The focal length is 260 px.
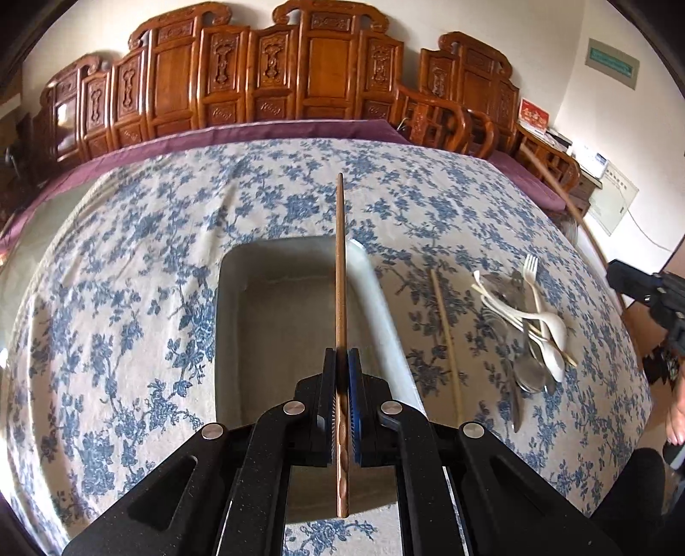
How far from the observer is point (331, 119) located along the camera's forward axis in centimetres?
101.1

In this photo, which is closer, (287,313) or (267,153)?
(287,313)

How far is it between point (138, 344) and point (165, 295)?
2.41 inches

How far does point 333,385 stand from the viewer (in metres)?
0.091

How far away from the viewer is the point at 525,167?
3.679 feet

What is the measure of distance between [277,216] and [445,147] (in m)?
0.722

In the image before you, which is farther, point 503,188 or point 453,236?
point 503,188

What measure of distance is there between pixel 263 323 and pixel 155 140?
1160 mm

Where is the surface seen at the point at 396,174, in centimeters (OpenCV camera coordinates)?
(10.0, -21.6, 44.8)

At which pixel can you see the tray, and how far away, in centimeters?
(240,274), 22.5 centimeters

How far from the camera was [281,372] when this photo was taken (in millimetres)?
202

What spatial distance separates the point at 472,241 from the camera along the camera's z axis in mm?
350

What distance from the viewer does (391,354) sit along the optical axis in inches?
7.26

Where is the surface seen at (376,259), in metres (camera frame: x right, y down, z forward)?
(0.039, -0.036, 0.296)

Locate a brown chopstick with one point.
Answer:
[341,265]

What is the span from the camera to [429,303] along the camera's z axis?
267 millimetres

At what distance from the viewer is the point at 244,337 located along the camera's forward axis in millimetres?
215

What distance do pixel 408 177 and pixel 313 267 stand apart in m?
0.312

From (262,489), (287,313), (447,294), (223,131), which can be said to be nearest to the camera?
(262,489)
